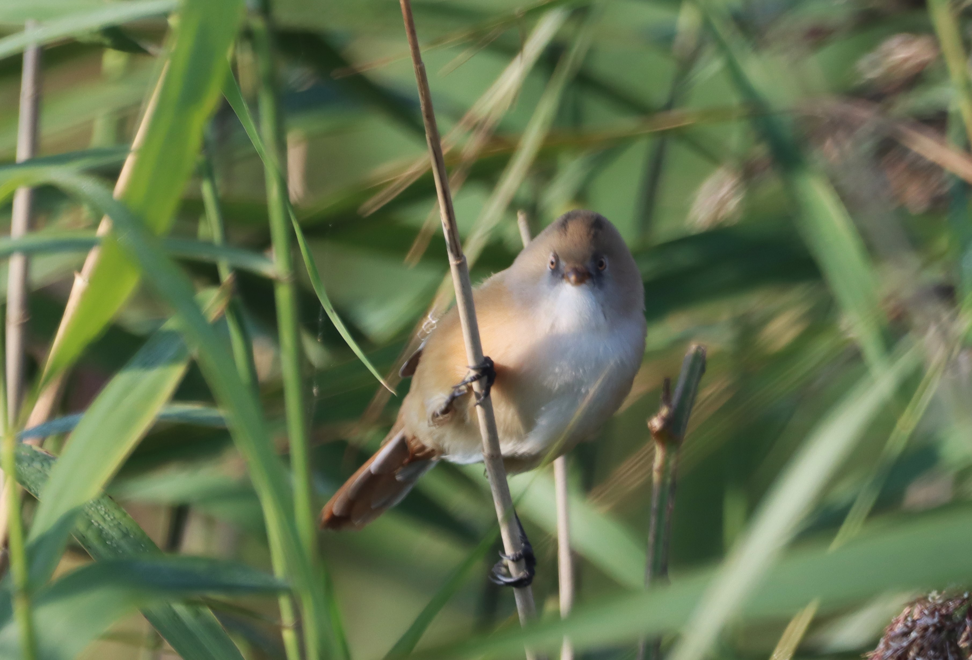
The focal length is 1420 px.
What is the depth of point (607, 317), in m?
0.35
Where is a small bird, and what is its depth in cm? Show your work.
Position in the image: (525, 368)
Edges: (326, 529), (630, 257)
Apparent size = sqrt((630 - 326)**2 + (529 - 257)**2) = 408 px
Real size ~ 10.2 cm
Distance = focal length * real size / apparent size = 1420 * 10.2 / 408 = 35.5 cm
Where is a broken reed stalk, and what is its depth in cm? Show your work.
Position in the image: (21, 231)
Edges: (10, 424), (33, 20)
Apparent size = sqrt((33 - 10)**2 + (424 - 20)**2) = 405 px
Real size ~ 10.0 cm
Distance = focal length * real size / apparent size = 1420 * 10.0 / 405 = 35.1 cm
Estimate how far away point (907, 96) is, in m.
0.39
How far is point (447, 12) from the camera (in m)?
0.38
